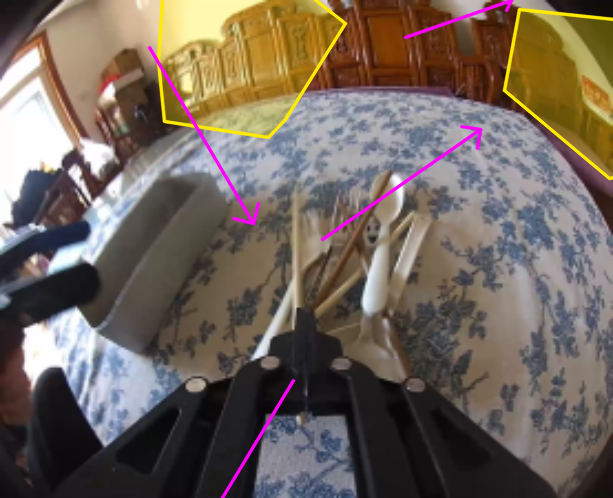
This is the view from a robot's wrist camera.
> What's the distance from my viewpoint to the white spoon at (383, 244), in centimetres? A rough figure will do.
17 cm
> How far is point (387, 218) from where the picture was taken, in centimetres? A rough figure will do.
19 cm
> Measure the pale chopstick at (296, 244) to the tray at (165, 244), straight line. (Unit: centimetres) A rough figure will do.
12 cm
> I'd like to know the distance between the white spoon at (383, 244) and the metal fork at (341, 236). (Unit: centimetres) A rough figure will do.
4 cm
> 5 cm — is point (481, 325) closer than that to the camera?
No
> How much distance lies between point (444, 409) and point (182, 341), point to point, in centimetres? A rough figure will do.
19 cm
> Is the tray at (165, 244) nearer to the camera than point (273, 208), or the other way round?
The tray at (165, 244)
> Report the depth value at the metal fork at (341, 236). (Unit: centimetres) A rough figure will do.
19 cm
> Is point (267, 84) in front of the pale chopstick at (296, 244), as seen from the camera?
No
